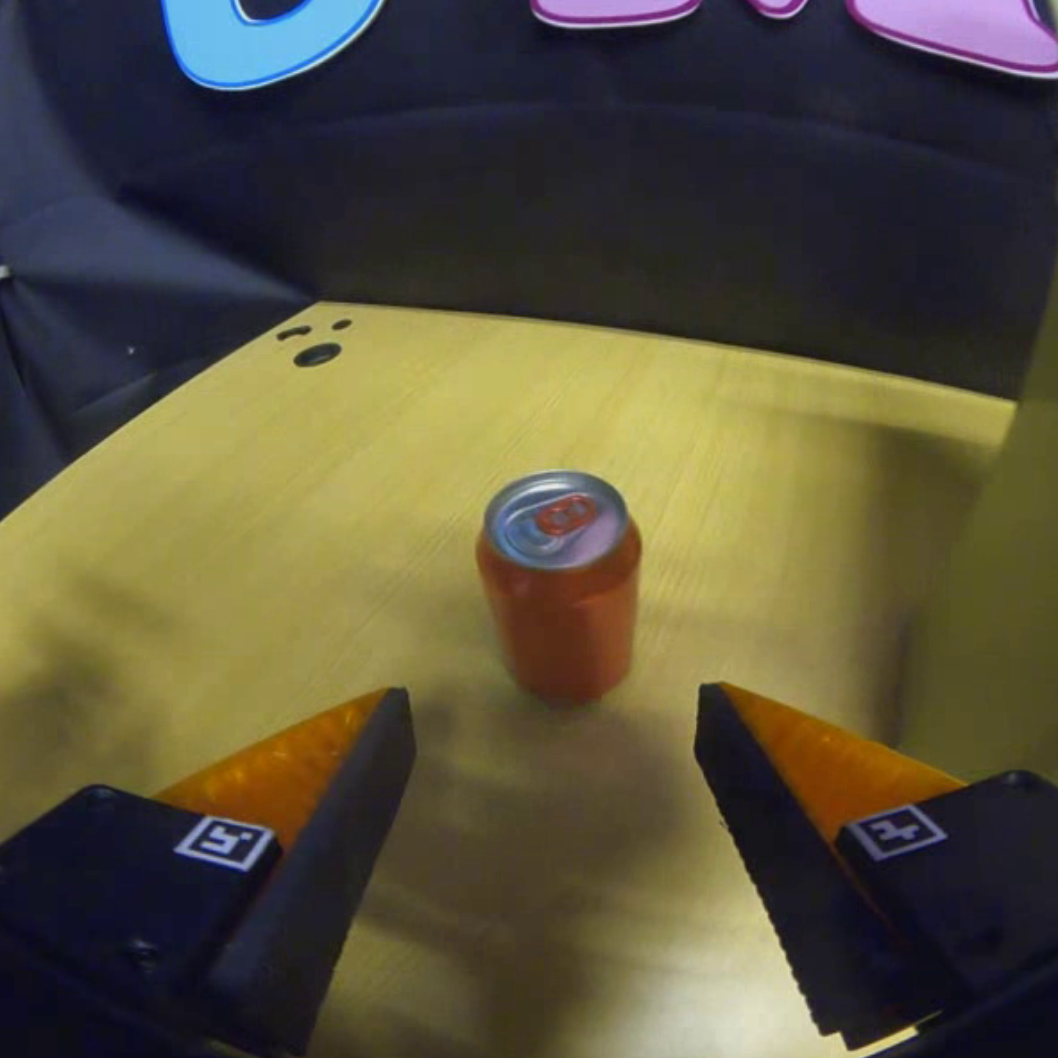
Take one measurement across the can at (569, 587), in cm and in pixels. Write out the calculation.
Physical span: about 5.7 cm
Endpoints: (484, 587), (636, 587)
Span in the image = 636 - 484 = 152 px
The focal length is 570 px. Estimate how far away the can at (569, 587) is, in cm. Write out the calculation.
Depth = focal length * physical span / span in the image = 570 * 5.7 / 152 = 21.4 cm
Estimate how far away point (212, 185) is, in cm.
51.2
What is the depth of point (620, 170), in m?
0.388
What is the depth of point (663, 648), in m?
0.277
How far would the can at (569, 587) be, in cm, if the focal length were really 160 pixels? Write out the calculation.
Depth = focal length * physical span / span in the image = 160 * 5.7 / 152 = 6.0 cm
